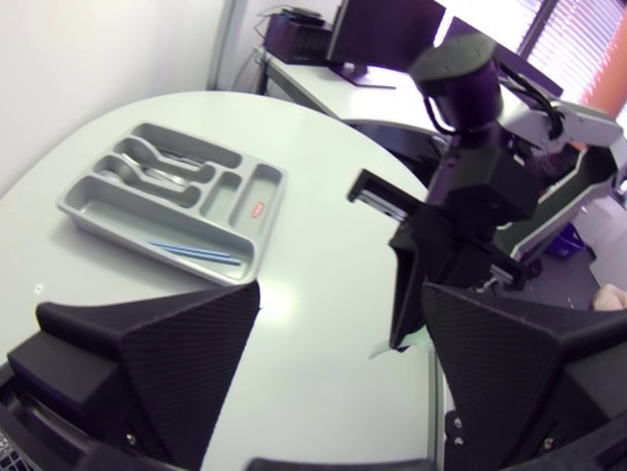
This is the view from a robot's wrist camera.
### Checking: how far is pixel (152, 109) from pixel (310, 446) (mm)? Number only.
820

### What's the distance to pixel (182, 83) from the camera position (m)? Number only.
0.971

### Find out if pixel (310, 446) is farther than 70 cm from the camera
no

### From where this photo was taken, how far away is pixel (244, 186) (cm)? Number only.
51.1

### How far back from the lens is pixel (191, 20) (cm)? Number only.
79.2

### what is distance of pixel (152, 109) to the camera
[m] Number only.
0.665

